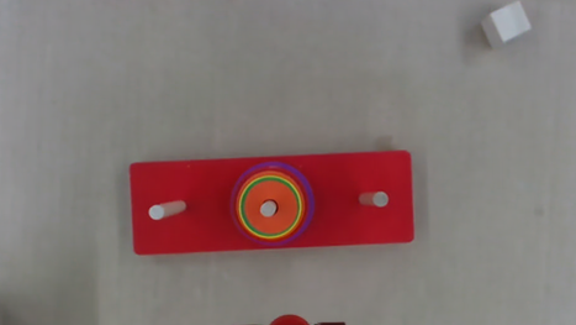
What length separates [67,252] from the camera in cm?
36.9

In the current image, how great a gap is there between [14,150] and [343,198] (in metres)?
0.219

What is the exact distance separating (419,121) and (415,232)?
74 mm

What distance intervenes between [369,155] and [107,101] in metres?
0.175

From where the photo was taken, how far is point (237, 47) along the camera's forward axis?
37.3 centimetres

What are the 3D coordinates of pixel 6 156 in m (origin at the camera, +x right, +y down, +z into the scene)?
(-0.185, -0.004, 0.371)

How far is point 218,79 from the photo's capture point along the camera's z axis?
0.372 meters

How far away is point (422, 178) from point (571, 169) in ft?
0.325

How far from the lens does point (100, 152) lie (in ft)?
1.216

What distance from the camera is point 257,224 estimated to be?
0.317 meters

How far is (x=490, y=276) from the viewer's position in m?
0.368

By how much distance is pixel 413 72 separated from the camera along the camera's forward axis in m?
0.372

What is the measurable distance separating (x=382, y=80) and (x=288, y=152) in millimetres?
79

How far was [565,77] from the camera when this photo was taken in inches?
14.63

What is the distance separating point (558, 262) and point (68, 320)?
328mm

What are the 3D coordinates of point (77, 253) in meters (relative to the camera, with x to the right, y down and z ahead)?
(-0.140, 0.061, 0.369)

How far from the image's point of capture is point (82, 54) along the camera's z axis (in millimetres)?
373

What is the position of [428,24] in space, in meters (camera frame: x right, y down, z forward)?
(0.093, -0.091, 0.373)
